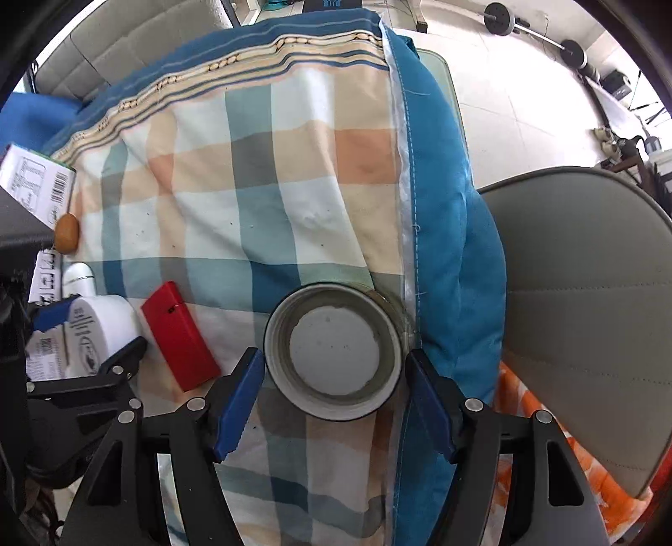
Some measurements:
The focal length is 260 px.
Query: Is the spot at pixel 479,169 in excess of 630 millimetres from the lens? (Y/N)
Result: Y
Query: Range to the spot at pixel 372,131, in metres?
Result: 0.122 metres
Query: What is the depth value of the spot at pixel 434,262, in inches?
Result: 4.9 inches
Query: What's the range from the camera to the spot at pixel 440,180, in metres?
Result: 0.120 metres
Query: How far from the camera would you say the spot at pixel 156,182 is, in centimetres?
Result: 14.6 centimetres
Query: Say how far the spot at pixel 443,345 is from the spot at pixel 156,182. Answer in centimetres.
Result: 21.8 centimetres
